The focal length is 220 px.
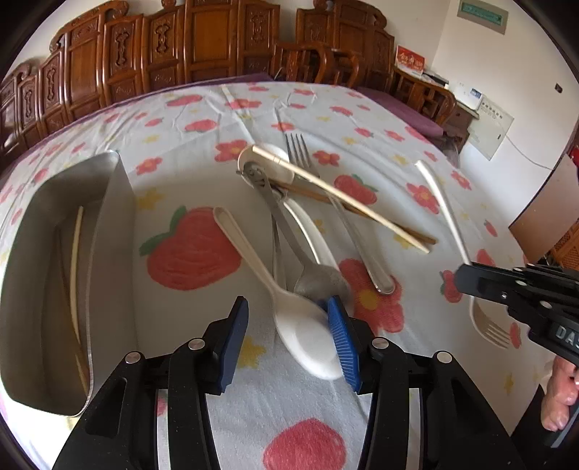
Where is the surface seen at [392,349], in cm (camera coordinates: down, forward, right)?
(3.9, 7.0, 3.9)

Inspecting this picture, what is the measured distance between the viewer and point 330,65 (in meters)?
0.516

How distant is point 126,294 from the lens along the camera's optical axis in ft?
0.388

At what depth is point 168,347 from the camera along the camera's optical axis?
0.375 feet

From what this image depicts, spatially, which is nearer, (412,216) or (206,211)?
(206,211)

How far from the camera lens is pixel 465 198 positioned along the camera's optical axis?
272 millimetres

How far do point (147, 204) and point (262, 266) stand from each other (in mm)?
131

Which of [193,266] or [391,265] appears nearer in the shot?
[193,266]

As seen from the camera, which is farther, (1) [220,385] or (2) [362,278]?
(2) [362,278]

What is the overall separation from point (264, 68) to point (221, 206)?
1122mm

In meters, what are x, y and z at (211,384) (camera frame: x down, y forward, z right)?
(0.048, 0.063, -0.027)

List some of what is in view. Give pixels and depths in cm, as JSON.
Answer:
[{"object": "white ladle-like spoon", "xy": [308, 231], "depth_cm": 15.3}, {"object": "metal fork", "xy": [358, 241], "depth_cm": 18.3}, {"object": "white plastic spoon", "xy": [286, 300], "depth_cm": 12.9}, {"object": "steel tray", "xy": [109, 224], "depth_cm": 11.0}, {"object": "metal spoon", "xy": [315, 278], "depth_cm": 13.6}]

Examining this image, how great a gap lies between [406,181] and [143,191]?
0.314 m

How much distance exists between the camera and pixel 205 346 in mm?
74

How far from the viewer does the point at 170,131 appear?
0.865 feet

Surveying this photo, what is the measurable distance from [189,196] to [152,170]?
0.076m

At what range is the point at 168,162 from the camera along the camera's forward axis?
218 millimetres

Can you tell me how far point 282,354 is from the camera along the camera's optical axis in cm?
12.4
